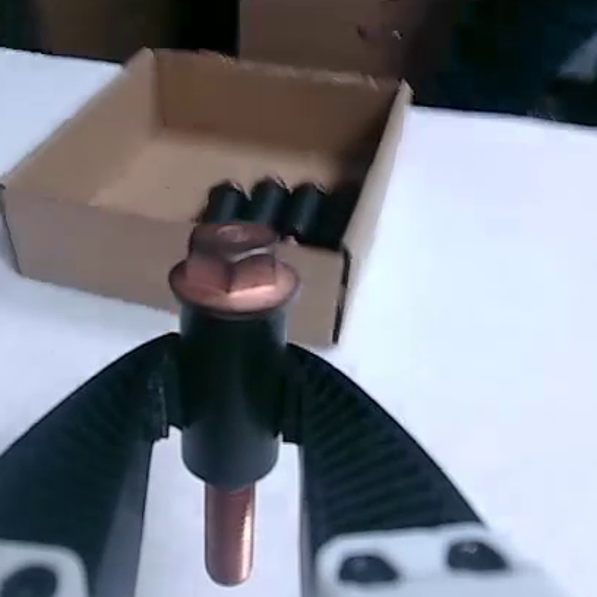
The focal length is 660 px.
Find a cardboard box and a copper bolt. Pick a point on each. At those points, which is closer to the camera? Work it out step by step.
Cardboard box: at (117, 240), depth ≈ 28.7 cm
Copper bolt: at (228, 508), depth ≈ 14.1 cm
Comparison: 14.1 < 28.7
Closer: copper bolt
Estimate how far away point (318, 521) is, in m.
0.086
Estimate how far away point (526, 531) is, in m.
0.228
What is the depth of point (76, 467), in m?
0.095
